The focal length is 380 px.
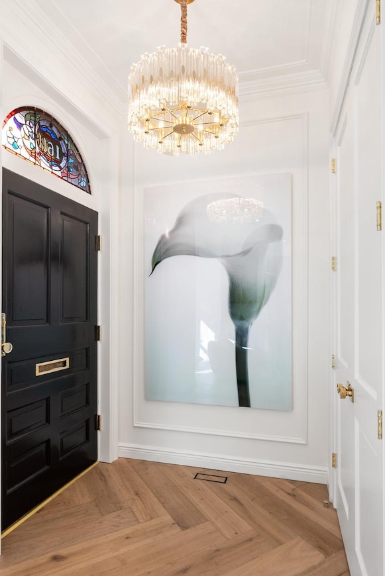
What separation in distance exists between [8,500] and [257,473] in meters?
1.68

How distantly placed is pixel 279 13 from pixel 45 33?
1.39 metres

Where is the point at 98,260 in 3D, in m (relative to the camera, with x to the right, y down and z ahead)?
(-0.76, -0.22, 3.10)

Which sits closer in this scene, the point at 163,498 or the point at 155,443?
the point at 163,498

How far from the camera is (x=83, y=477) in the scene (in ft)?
9.14

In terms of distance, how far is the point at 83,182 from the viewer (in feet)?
9.82

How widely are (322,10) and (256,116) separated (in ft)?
2.69

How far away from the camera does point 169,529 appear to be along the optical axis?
2124 mm

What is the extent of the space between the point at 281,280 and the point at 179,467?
165 centimetres

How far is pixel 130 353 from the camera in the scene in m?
3.17

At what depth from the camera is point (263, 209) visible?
2864 millimetres

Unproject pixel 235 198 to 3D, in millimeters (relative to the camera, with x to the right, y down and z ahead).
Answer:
(332, -688, 2942)

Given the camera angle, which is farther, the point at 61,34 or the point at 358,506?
the point at 61,34

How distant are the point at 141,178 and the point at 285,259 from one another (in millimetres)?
1380

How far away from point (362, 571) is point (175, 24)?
295 centimetres

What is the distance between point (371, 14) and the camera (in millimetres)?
1370

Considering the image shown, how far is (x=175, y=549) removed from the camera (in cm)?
194

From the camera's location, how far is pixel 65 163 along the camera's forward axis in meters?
2.76

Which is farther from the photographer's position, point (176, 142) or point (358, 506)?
point (176, 142)

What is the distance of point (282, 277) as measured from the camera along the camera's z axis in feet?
9.20

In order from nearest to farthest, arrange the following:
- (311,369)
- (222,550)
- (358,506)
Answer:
1. (358,506)
2. (222,550)
3. (311,369)

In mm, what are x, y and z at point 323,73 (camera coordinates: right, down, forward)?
(930, -1525, 2746)

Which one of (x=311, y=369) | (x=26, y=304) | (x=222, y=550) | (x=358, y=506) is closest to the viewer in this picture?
(x=358, y=506)
